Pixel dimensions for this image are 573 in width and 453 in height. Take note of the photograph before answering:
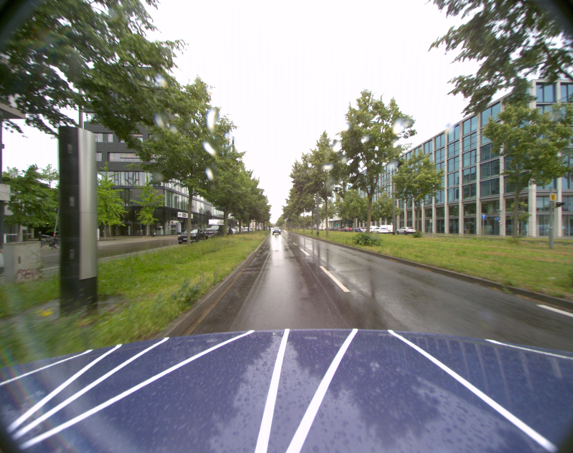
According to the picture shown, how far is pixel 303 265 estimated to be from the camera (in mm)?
9295

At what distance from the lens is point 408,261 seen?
9.30m

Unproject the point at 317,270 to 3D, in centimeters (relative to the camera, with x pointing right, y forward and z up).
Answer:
(123, 830, -172)

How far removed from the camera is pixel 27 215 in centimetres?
1615

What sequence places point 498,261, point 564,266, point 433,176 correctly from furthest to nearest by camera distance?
point 433,176 > point 498,261 > point 564,266

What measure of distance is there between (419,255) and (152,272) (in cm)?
1308

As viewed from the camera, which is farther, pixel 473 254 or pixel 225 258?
pixel 473 254

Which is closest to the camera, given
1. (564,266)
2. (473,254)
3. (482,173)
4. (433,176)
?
(564,266)

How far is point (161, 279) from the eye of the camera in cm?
577

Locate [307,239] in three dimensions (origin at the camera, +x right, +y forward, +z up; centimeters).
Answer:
(282, 2802, -156)

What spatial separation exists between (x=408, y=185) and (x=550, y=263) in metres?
16.5

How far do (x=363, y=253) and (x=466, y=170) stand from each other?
156ft

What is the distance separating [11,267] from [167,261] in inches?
148

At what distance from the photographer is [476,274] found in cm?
672

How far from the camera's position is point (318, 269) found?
342 inches

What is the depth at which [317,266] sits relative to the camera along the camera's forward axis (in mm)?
9313

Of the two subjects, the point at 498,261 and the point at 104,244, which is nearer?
the point at 498,261

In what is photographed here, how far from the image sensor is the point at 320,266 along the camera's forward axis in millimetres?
9152

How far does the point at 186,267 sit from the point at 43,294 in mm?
3359

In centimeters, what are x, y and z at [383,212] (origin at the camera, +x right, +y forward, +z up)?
(2509, 5257, 438)

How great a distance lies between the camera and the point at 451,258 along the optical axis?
33.9ft

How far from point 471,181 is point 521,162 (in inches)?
1383

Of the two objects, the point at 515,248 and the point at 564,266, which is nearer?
the point at 564,266
